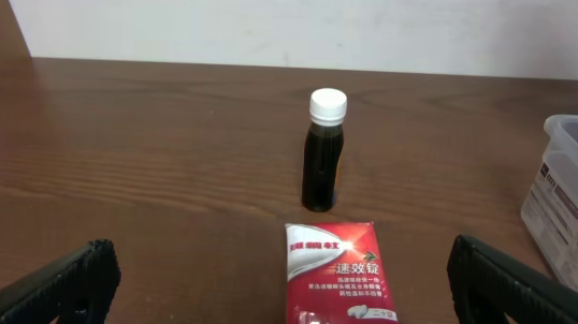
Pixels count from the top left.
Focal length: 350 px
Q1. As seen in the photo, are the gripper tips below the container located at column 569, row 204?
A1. Yes

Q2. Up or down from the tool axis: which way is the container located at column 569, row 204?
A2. Down

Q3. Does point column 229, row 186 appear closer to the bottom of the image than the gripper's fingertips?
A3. No

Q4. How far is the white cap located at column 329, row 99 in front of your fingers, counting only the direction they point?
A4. Approx. 7.6 inches

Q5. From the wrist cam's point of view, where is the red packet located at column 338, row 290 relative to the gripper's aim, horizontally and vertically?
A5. Right by 1.6 inches, down by 4.6 inches

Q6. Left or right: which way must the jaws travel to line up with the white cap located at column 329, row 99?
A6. Right

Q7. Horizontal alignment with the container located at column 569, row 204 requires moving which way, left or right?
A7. Right

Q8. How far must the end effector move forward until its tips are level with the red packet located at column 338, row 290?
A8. Approx. 3.3 inches

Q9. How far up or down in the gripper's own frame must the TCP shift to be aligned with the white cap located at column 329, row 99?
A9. Down by 1.1 inches

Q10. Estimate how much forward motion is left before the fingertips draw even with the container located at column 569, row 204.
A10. Approx. 5.7 inches

